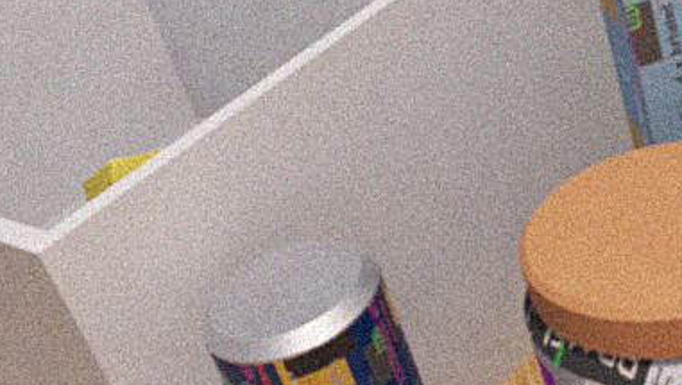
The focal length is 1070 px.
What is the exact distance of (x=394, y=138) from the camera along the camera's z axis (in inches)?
14.88

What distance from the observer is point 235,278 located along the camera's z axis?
1.037 feet

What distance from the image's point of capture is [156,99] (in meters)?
0.77

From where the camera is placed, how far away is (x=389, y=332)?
299mm

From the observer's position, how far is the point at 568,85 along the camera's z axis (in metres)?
0.45
